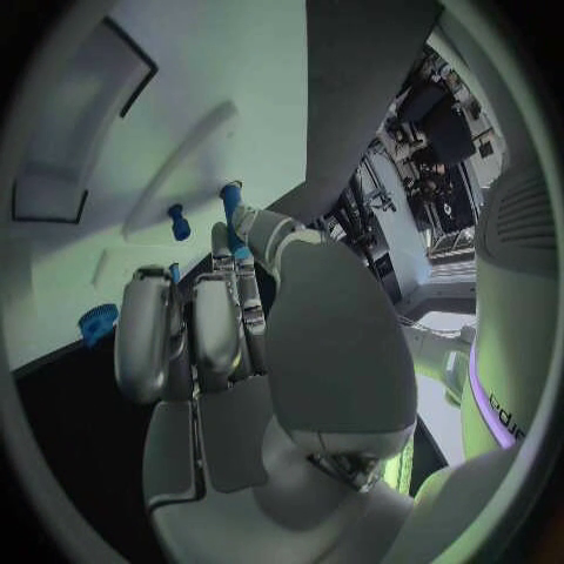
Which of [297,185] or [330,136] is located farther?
[297,185]

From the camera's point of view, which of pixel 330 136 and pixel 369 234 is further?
pixel 369 234

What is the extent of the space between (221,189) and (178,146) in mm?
57

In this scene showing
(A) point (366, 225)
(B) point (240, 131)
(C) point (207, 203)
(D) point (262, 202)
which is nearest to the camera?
(B) point (240, 131)

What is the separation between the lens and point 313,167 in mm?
190

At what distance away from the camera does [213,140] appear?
77 millimetres

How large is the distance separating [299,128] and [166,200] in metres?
0.114

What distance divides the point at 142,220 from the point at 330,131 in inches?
7.27

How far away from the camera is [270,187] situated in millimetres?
176

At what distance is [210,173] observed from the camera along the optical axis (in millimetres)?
98

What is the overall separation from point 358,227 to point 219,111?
1.782 ft

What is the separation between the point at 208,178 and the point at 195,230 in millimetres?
63

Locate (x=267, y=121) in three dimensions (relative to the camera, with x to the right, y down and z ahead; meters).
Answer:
(-0.007, -0.089, 0.089)

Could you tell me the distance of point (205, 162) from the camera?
0.283 feet

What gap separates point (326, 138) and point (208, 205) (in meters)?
0.135

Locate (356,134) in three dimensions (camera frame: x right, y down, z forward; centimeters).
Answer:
(10.4, -15.5, 15.9)

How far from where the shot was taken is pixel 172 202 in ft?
0.308

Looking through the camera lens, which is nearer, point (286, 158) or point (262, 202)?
point (286, 158)

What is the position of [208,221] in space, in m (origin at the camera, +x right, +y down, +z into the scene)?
(-0.072, -0.050, 0.152)

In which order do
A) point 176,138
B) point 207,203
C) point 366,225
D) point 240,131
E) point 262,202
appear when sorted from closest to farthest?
point 176,138, point 240,131, point 207,203, point 262,202, point 366,225

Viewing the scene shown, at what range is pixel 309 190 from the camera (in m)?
0.267

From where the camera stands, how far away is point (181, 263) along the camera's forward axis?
0.196 metres

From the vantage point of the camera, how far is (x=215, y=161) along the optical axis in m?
0.092
